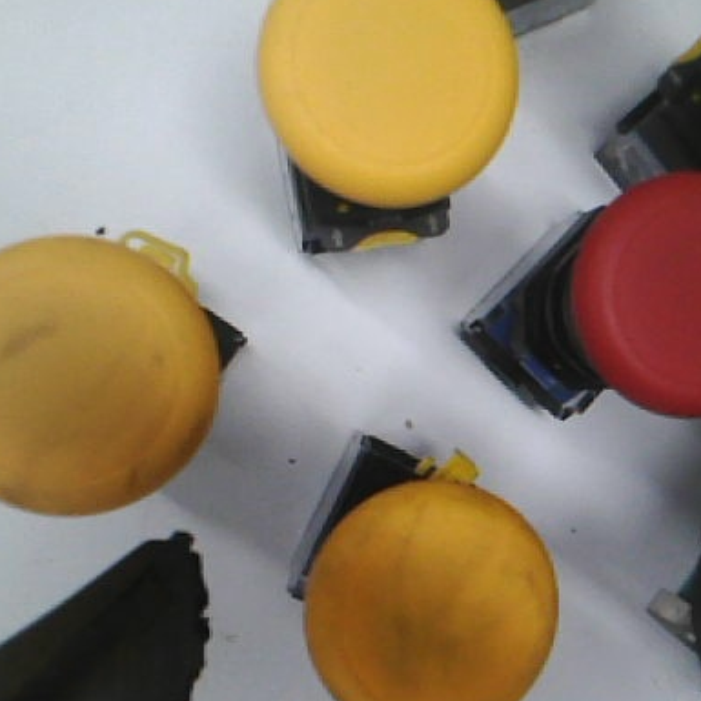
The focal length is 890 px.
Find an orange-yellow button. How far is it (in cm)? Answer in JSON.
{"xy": [432, 599], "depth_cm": 13.1}
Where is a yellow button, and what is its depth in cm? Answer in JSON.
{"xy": [386, 86], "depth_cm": 12.9}
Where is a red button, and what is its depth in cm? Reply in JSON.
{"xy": [687, 274], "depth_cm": 13.8}
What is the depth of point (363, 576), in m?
0.130
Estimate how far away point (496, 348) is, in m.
0.194
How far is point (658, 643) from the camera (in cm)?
22.0
